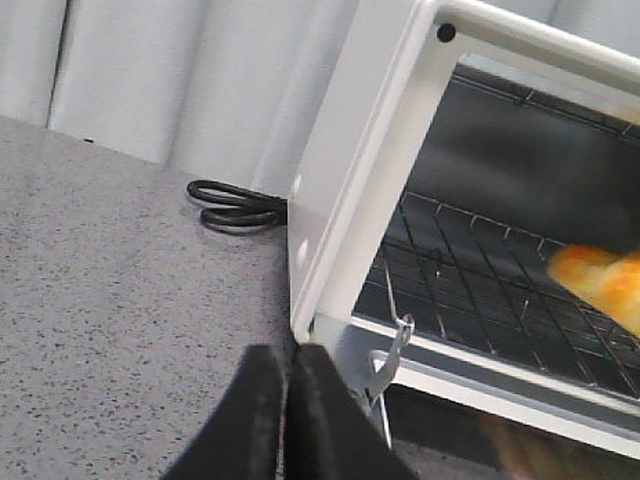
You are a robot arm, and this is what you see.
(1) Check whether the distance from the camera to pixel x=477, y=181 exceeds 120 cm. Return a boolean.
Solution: False
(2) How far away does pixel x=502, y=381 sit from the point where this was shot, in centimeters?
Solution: 37.0 cm.
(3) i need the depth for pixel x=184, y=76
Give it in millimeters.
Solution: 586 mm.
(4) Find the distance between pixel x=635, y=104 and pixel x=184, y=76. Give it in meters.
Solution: 0.377 m.
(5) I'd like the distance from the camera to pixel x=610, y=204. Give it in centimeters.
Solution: 54.0 cm.
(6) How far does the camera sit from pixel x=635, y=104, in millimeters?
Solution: 333 mm.
